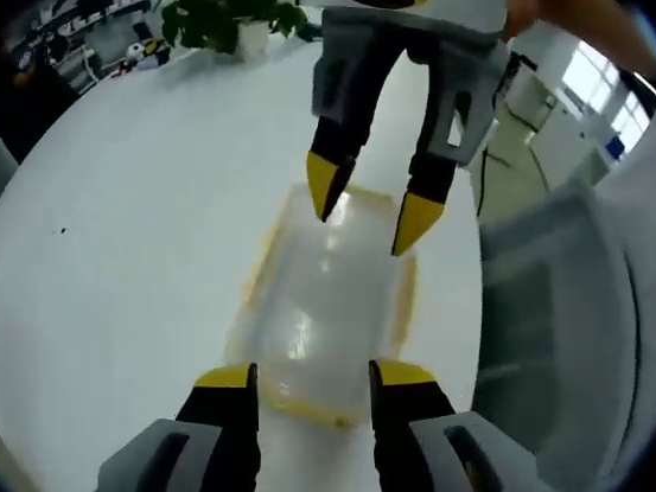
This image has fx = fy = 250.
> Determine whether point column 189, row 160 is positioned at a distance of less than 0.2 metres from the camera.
nope
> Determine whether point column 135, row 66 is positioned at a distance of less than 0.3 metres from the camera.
nope
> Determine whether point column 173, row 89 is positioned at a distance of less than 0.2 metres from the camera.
nope
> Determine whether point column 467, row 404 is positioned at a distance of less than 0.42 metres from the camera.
yep
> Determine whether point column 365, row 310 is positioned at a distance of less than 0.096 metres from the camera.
nope
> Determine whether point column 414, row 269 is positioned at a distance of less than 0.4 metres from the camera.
yep
